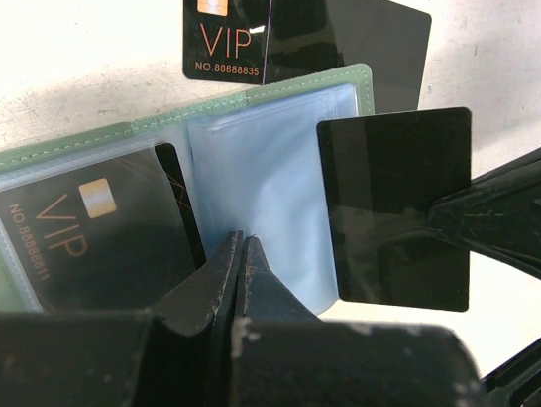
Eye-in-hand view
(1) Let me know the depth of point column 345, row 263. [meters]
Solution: 0.165 m, roughly.
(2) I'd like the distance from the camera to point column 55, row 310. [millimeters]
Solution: Approximately 117 mm.
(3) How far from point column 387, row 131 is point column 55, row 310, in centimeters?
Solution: Just about 12.6 cm.
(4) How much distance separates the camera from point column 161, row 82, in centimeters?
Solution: Looks like 12.8 cm.
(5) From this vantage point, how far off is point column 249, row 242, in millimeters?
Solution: Looks like 134 mm.
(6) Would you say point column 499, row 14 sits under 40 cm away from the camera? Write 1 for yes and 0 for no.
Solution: 1
